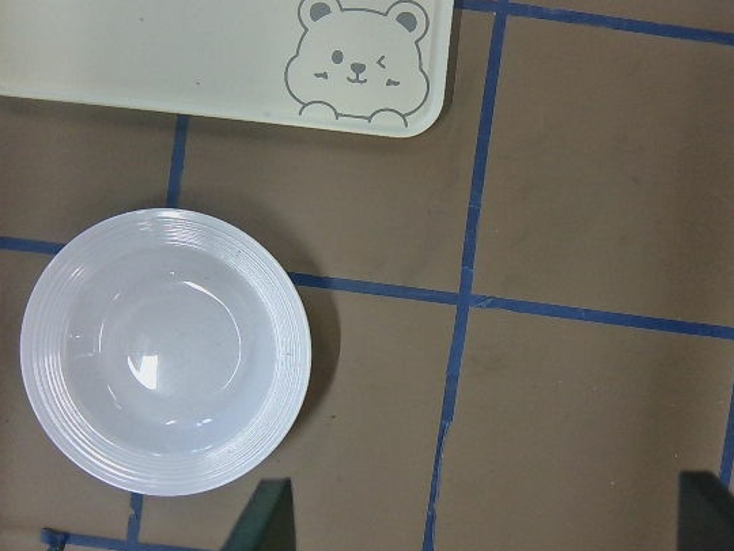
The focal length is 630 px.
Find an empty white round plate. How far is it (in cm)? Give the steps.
Location: (165, 353)
Endpoints: (21, 352), (310, 352)
Span in the image = 310 - 21 = 289 px
Physical span ≈ 22.1 cm
Distance = focal length × physical span / span in the image = 630 × 22.1 / 289 = 48.2 cm
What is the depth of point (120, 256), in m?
0.486
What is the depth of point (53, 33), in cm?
50.2
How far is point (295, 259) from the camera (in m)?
0.514
